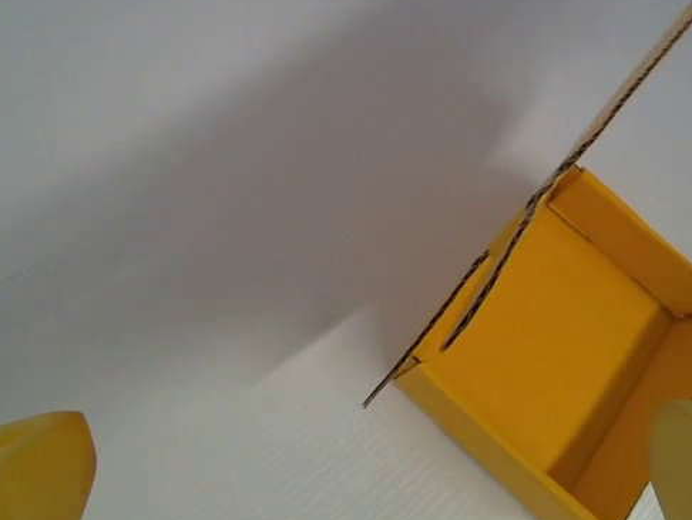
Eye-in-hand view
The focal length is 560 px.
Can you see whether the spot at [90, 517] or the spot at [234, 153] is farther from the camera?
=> the spot at [234, 153]
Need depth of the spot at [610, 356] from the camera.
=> 305 mm
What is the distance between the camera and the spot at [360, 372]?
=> 275 mm
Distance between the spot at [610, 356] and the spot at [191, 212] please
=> 236 mm
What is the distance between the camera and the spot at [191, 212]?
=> 285 mm
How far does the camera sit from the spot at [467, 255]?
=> 311 mm
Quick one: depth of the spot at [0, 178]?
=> 270 mm
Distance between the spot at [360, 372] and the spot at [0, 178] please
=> 200 mm
